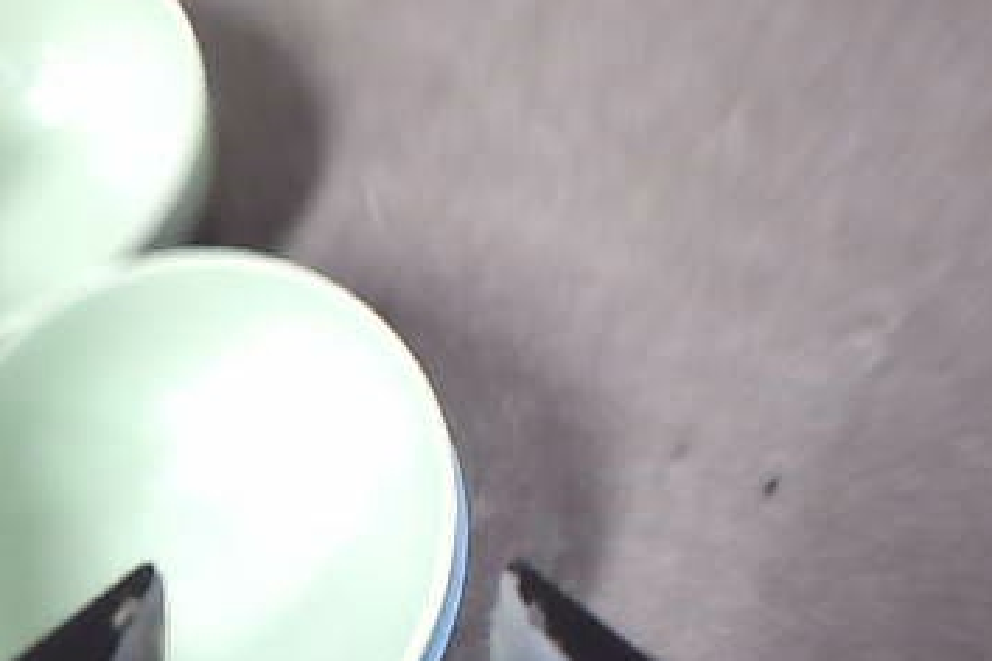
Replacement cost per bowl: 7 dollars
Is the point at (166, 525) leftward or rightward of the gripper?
left
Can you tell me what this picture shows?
Two round, pale green bowl-like containers sit on a greyish surface, with the two dark tips of a gripper at the bottom edge.
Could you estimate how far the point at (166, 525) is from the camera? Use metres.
around 0.351 meters
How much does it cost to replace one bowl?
Replacing one bowl costs 7 dollars.
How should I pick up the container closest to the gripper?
Gently, by its rim.
